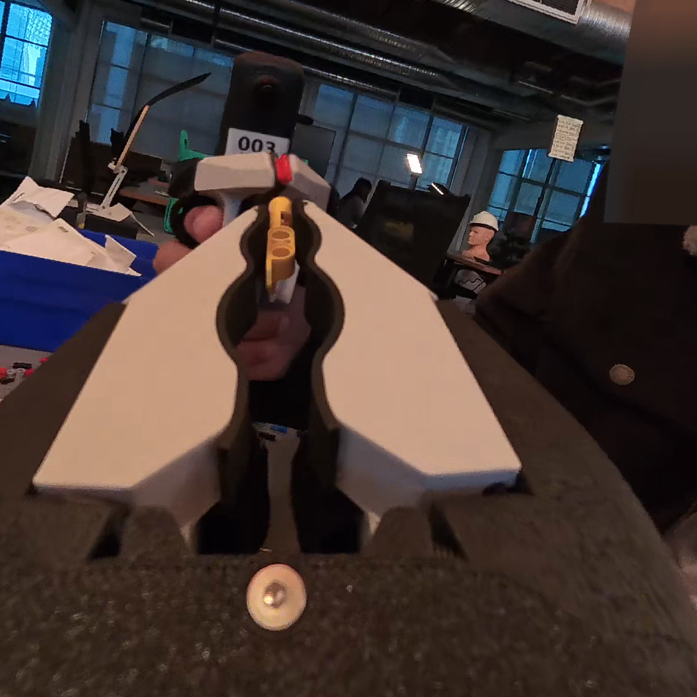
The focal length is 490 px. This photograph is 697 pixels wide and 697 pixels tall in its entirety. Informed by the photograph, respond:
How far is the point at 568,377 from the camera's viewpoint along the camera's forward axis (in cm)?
43.3

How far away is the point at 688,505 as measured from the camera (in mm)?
391

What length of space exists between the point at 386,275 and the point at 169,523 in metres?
0.062

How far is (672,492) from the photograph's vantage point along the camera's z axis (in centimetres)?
39.9

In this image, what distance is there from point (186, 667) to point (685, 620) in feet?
0.168

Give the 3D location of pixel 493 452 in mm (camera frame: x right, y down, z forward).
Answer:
(19, 13, 75)

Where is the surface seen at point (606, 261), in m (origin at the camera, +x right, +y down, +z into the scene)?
(0.202, -0.075, 0.415)

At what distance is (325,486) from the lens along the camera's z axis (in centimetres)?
8.6

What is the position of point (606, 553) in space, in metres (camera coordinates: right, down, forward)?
(0.029, 0.022, 0.067)

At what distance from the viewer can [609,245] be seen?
0.415 metres

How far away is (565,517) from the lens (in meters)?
0.070

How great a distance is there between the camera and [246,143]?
28.7 centimetres

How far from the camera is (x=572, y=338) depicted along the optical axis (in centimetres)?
42.0

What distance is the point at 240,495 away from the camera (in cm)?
37.3
